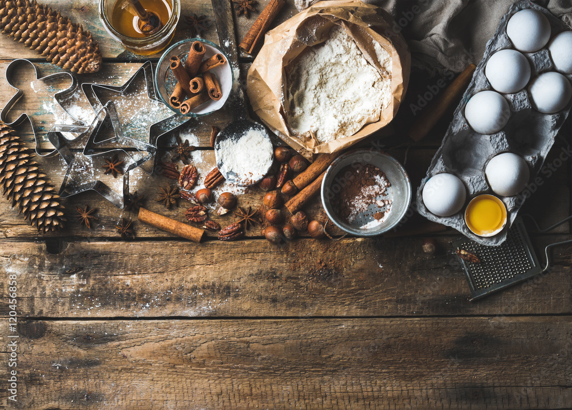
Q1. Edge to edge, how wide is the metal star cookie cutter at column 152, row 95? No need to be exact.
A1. Close to 12 cm.

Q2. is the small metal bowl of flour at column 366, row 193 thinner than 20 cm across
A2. Yes.

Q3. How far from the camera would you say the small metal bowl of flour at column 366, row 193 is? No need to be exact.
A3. It's 51 cm away.

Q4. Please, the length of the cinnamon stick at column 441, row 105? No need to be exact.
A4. 10 cm, roughly.

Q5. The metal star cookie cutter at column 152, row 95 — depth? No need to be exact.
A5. The depth is 51 cm.

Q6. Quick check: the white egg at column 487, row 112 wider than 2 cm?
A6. Yes.

